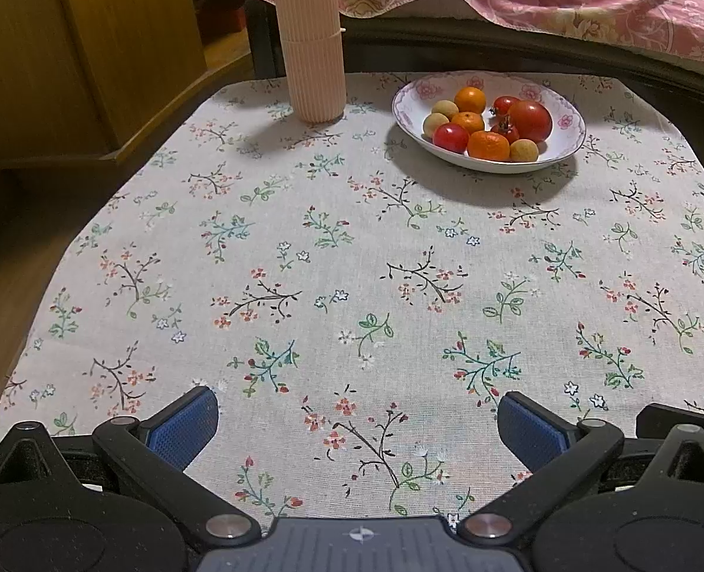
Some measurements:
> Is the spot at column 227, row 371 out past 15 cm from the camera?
yes
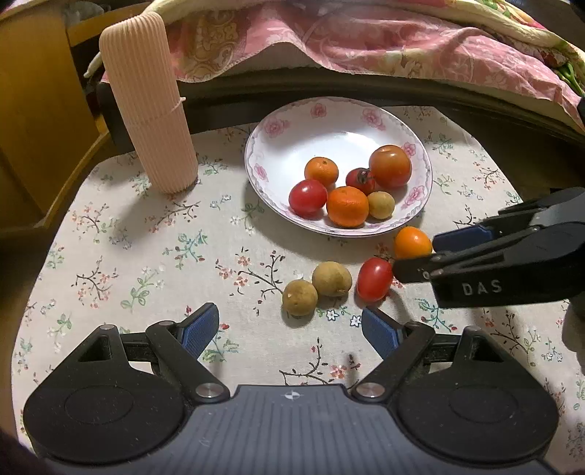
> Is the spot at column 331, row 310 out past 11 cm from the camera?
yes
